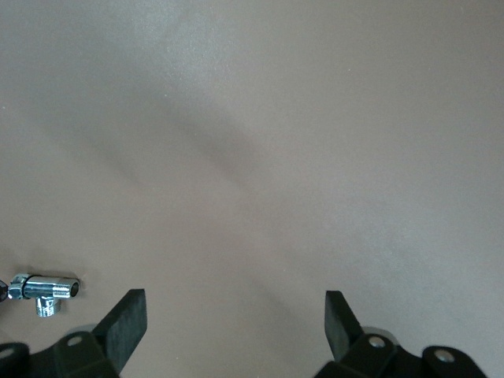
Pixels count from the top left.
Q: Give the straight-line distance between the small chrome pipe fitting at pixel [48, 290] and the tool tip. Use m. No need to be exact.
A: Roughly 0.23 meters.
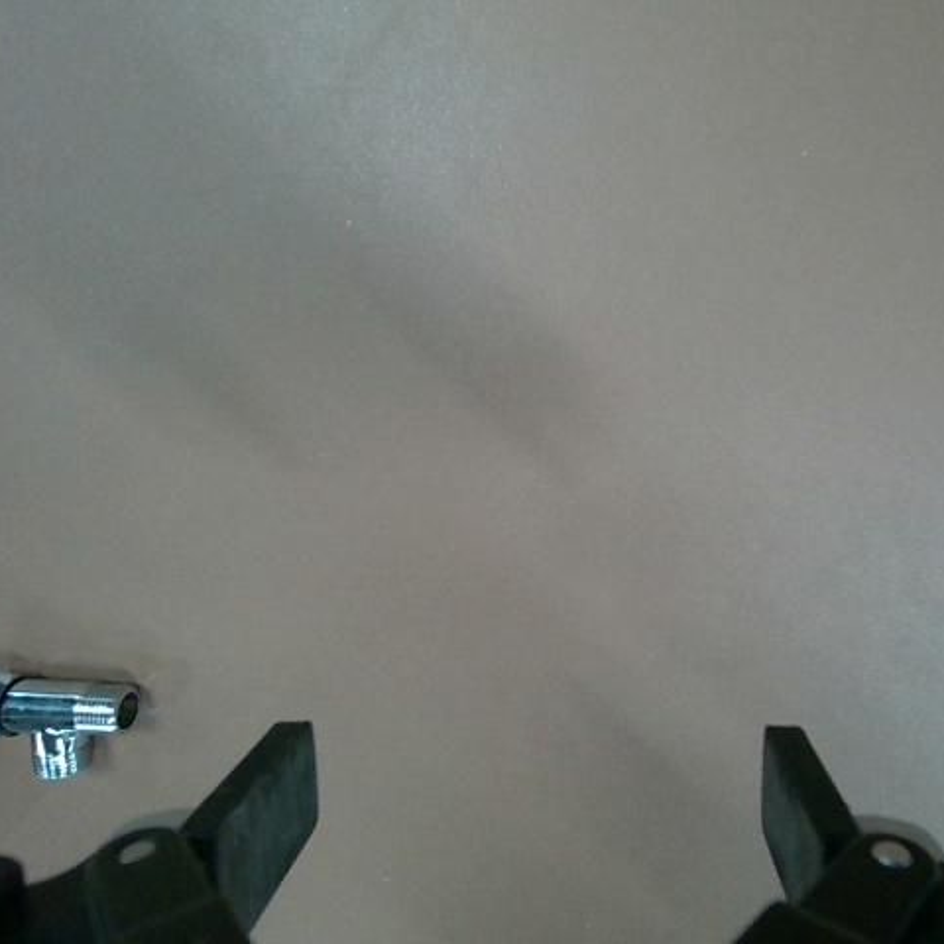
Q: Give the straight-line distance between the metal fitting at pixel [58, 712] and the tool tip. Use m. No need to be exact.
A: Roughly 0.23 meters.
